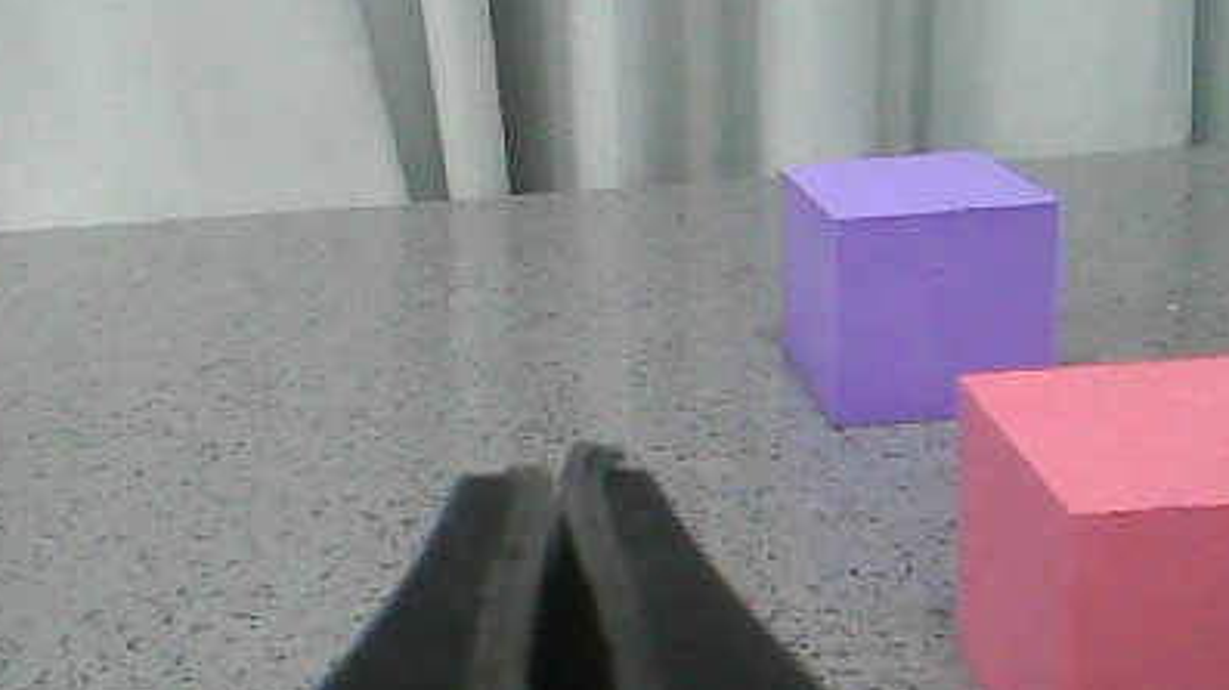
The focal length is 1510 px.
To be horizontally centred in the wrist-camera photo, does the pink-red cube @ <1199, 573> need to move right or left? left
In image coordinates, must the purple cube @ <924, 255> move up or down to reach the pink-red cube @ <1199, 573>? down
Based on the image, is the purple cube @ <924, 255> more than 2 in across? yes
